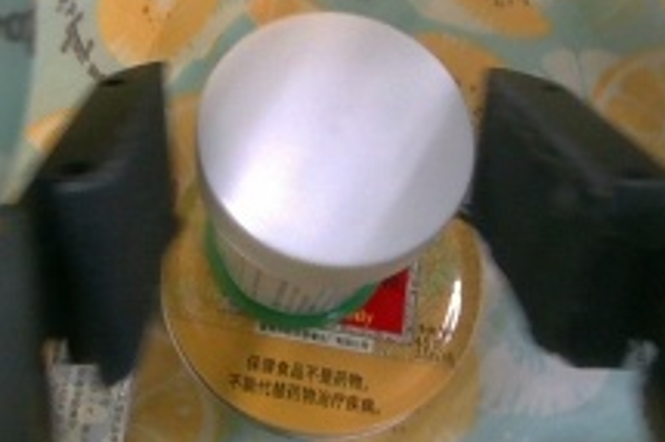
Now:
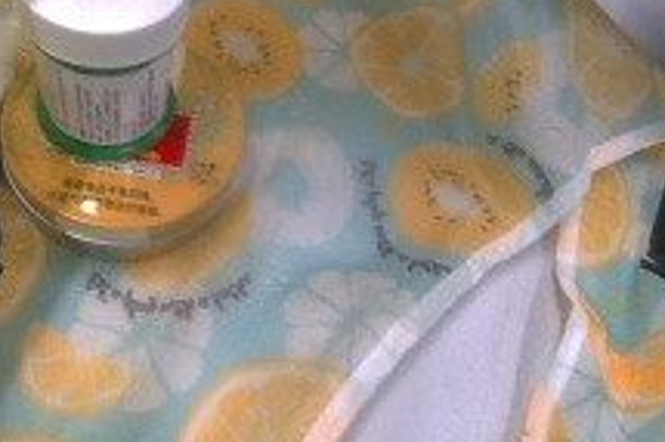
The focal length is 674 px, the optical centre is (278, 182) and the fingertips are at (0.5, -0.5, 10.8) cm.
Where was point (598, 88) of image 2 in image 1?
out of view
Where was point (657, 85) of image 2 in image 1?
out of view
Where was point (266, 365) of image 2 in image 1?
out of view
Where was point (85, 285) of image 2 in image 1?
out of view
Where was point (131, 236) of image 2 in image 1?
[336, 430]
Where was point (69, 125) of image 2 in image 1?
[258, 295]
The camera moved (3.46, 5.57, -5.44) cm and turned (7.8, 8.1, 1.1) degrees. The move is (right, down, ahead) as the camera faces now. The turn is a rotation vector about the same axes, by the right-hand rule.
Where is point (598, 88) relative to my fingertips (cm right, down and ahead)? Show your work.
Match in image 1: out of view, so can't triangulate
Depth ≈ 22.7 cm
Right of the camera = (x − centre x) × depth ÷ focal length = (598 − 278) × 22.7 ÷ 674 = 10.8 cm
Down from the camera = (y − centre y) × depth ÷ focal length = (88 − 182) × 22.7 ÷ 674 = -3.2 cm
From the fingertips = (right, down, depth) − fingertips = (10.8, -3.2, 22.7) − (0.5, -0.5, 10.8) = (10.3, -2.7, 11.9) cm
If I closed now, would that point be between the fingertips? no
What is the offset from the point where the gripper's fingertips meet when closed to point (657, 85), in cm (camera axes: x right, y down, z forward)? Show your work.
Match in image 1: out of view, so can't triangulate
Depth ≈ 24.4 cm
Right of the camera = (x − centre x) × depth ÷ focal length = (657 − 278) × 24.4 ÷ 674 = 13.7 cm
Down from the camera = (y − centre y) × depth ÷ focal length = (85 − 182) × 24.4 ÷ 674 = -3.5 cm
From the fingertips = (right, down, depth) − fingertips = (13.7, -3.5, 24.4) − (0.5, -0.5, 10.8) = (13.2, -3.0, 13.6) cm
If I closed now, would that point be between the fingertips? no
